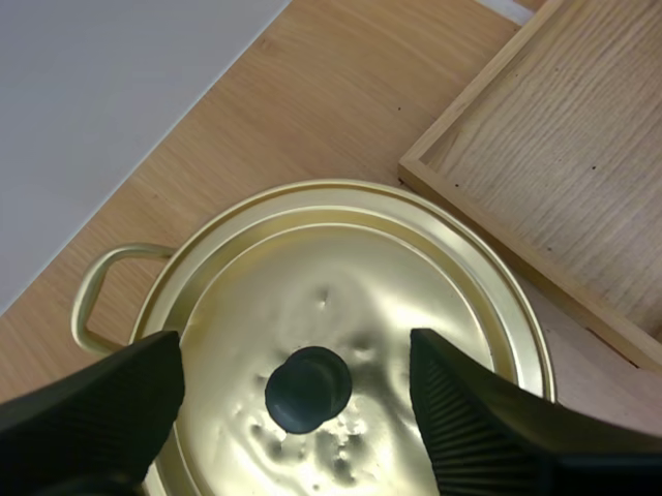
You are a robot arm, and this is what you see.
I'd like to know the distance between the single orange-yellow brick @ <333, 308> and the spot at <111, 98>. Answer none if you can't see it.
none
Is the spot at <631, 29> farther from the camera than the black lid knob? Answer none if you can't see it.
Yep.
